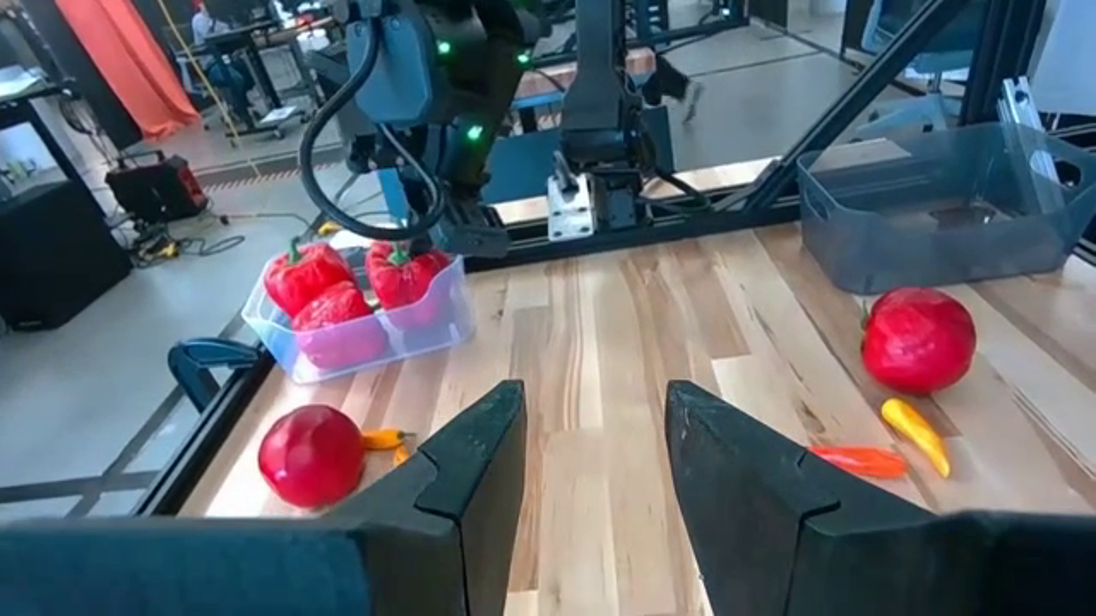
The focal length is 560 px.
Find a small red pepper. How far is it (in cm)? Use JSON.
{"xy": [310, 267], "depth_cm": 53.0}
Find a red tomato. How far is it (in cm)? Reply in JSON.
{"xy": [918, 344], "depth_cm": 34.3}
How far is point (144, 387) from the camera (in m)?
2.174
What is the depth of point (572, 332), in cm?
50.2
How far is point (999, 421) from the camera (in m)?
0.340
